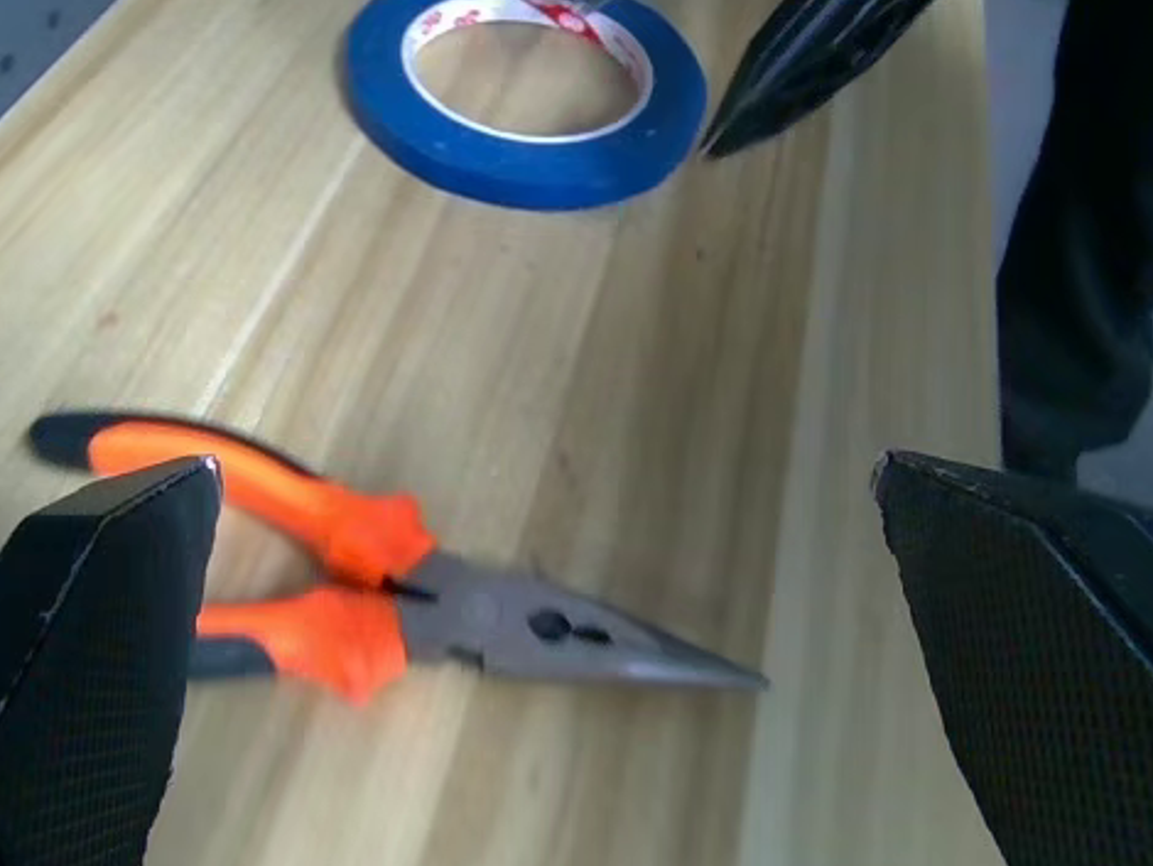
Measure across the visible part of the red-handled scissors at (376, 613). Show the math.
True span ≈ 4.2 cm
Edges: (347, 698), (416, 503)
Span in pixels = √((416 − 347)² + (698 − 503)²) = 207 px
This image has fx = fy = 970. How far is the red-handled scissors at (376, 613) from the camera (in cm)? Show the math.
Distance = focal length × true span ÷ span in pixels = 970 × 4.2 ÷ 207 = 19.7 cm
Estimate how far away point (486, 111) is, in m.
0.295
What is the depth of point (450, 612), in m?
0.192
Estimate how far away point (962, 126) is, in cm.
31.6
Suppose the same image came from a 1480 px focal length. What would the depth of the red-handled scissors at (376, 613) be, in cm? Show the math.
Distance = focal length × true span ÷ span in pixels = 1480 × 4.2 ÷ 207 = 30.0 cm
